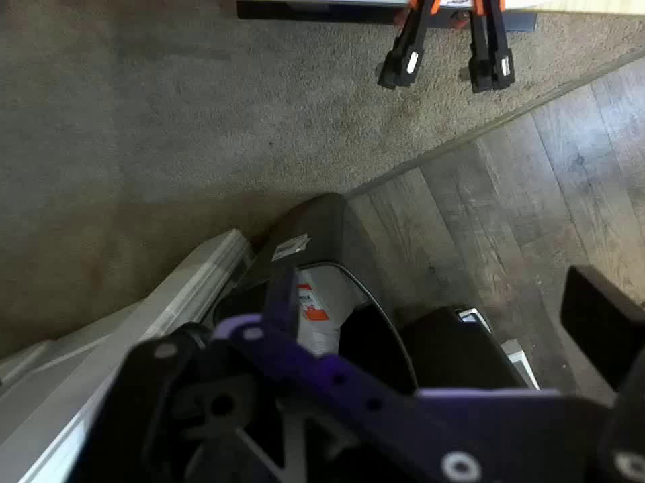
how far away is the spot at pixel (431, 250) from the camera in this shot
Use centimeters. 136.1
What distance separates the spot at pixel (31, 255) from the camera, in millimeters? 1452
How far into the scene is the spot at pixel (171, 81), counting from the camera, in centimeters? 125.3
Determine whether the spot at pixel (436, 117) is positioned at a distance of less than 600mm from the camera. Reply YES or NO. NO
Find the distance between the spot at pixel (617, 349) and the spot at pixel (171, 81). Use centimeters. 128.7
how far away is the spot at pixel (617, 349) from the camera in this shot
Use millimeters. 128
